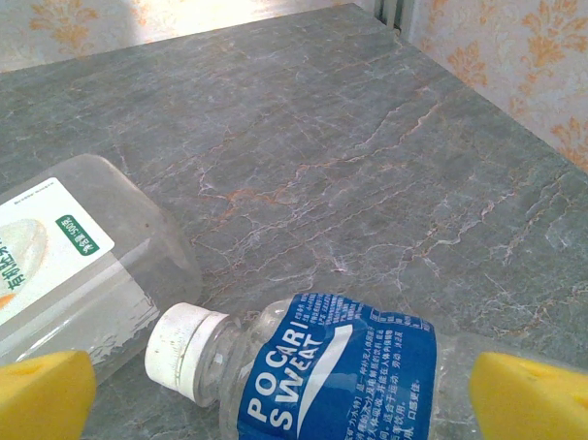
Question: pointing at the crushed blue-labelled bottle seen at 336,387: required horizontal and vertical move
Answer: Right by 14 mm, then down by 9 mm

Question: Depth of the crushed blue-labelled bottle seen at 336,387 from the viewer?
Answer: About 99 mm

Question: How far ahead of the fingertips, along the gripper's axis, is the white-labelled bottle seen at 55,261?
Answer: About 53 mm

